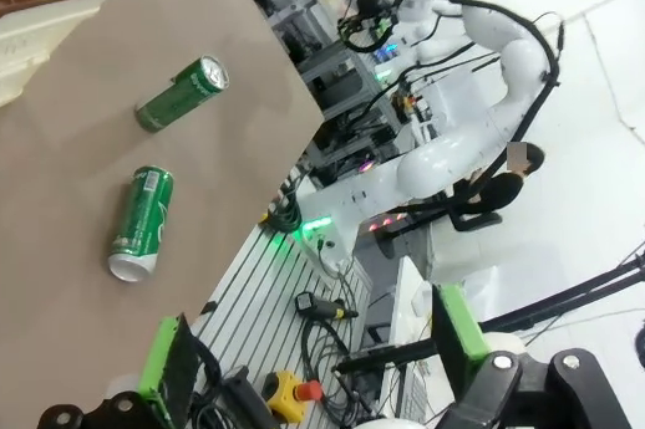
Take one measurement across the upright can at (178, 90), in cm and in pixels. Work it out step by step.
Real span ≈ 5.4 cm
Endpoints: (171, 80), (191, 111)
Span in pixels = √((191 − 171)² + (111 − 80)²) = 37 px
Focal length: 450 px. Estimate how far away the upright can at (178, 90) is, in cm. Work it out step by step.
Distance from the camera = focal length × real span ÷ span in pixels = 450 × 5.4 ÷ 37 = 65.7 cm
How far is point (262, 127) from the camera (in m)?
1.105
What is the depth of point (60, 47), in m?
0.567
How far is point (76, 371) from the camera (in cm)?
40.2
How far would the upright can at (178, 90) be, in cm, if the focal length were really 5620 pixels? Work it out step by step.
Distance from the camera = focal length × real span ÷ span in pixels = 5620 × 5.4 ÷ 37 = 820.2 cm
